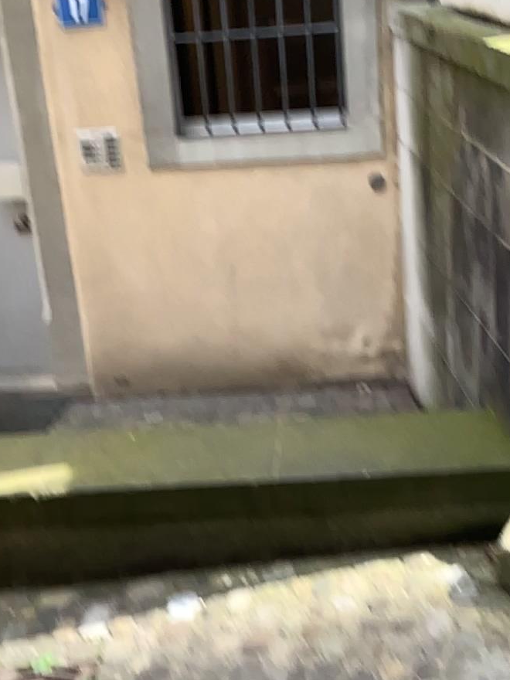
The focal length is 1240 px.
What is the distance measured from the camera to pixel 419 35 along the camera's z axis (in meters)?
3.99

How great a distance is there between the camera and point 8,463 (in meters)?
3.94

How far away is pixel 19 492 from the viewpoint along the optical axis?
3.89m

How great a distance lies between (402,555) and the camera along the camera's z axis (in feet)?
12.3

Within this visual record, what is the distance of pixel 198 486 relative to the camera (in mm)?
3865

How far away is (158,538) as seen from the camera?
3876mm

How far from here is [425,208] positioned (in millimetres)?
4147

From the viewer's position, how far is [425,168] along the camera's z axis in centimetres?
412

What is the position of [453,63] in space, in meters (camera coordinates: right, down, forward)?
(0.61, -0.84, 3.81)

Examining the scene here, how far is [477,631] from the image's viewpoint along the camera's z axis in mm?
3311

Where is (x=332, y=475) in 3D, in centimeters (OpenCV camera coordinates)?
(24, 42, 384)
